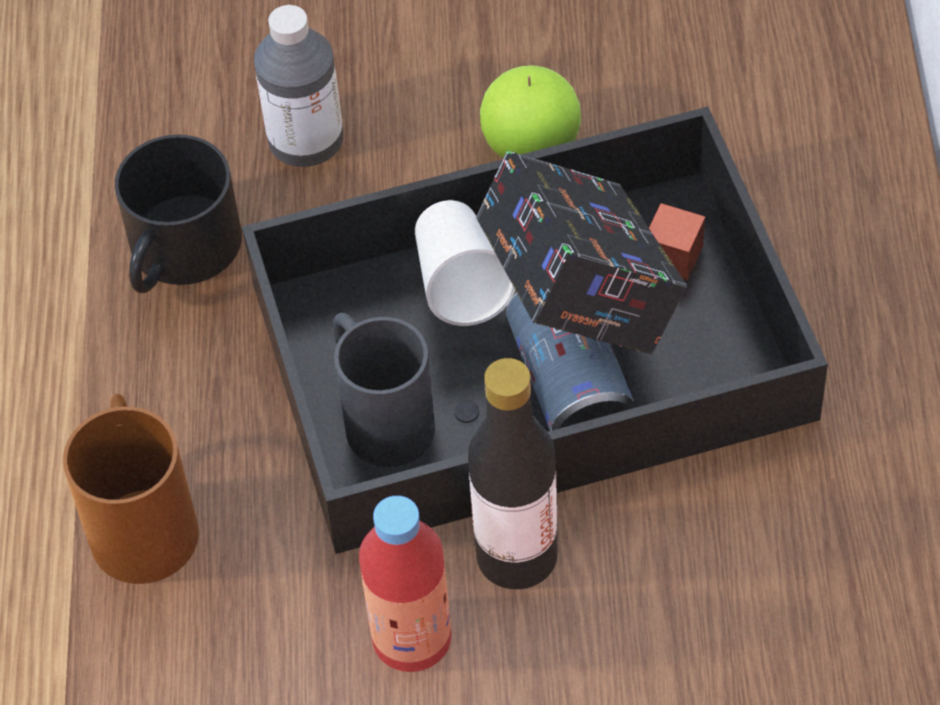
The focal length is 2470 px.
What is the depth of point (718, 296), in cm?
193.2
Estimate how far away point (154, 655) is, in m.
1.776
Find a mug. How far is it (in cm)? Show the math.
Position in the image: (384, 365)
Opposite edges: (377, 318), (392, 466)
Span in the image = √((392 - 377)² + (466 - 318)²) = 149 px
True span ≈ 11.7 cm
Distance = focal length · true span / span in the image = 2470 · 11.7 / 149 = 194.0 cm
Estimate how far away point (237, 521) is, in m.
1.837
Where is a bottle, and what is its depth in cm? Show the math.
Position in the image: (405, 587)
Opposite edges: (363, 589), (445, 578)
Span in the image = √((445 - 363)² + (589 - 578)²) = 83 px
True span ≈ 5.6 cm
Distance = focal length · true span / span in the image = 2470 · 5.6 / 83 = 166.7 cm
